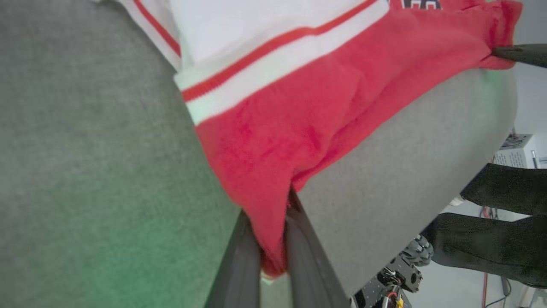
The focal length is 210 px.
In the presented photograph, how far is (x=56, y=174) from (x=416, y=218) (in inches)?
11.12

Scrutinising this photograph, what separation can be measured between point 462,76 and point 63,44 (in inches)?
15.34

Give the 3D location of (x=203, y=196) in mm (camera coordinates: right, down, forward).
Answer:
(-41, 29, 124)

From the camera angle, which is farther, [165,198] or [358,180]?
[358,180]

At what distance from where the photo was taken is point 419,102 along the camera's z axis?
21.4 cm

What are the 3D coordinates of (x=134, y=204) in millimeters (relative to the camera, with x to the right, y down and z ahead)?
(-74, 31, 110)

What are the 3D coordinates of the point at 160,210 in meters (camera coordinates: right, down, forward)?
(-0.062, 0.035, 0.115)

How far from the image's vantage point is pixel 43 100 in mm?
100

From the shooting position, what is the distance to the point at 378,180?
185 millimetres

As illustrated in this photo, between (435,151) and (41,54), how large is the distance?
331mm

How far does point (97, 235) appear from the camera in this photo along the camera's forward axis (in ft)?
0.337

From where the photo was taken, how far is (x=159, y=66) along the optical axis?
0.120m

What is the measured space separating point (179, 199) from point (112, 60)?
87mm

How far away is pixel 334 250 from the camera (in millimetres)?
163

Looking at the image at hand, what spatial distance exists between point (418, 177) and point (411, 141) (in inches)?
1.50

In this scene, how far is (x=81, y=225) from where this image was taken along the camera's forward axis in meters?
0.101

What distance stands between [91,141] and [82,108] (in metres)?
0.018

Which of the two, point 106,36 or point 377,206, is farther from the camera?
point 377,206

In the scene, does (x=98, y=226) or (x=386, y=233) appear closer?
(x=98, y=226)

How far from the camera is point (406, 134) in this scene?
20.3cm

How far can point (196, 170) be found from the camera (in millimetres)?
124
